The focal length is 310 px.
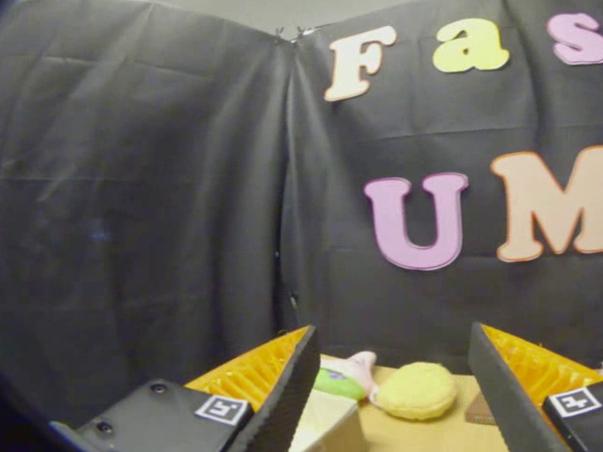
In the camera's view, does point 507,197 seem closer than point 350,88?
Yes

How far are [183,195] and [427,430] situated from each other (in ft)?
3.160

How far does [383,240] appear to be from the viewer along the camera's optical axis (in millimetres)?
928

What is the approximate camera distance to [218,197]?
3.349 ft

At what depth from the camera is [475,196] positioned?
735 mm

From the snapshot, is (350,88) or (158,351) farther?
(350,88)

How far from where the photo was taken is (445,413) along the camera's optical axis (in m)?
0.483

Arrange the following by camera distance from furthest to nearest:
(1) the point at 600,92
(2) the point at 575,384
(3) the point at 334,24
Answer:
(3) the point at 334,24 > (1) the point at 600,92 > (2) the point at 575,384

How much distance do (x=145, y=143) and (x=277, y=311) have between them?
31.24 inches

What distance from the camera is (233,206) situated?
3.459 ft

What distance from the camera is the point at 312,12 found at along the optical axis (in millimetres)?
1192

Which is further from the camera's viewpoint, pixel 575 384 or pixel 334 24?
pixel 334 24

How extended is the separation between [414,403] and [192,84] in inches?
48.02

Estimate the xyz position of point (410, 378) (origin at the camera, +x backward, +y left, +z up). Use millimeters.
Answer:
(-528, -194, -361)

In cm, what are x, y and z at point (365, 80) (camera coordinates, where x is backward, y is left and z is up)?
(-99.1, -19.9, 60.9)

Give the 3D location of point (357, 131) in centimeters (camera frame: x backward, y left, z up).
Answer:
(-100.3, -18.1, 37.2)

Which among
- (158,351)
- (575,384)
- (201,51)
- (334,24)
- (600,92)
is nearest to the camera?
(575,384)

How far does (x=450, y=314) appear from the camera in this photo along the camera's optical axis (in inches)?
30.52

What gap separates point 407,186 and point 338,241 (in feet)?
1.045

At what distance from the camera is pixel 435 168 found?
2.680 ft

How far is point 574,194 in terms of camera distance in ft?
1.802

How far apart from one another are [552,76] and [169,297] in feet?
4.551

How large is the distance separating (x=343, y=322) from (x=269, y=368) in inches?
38.12
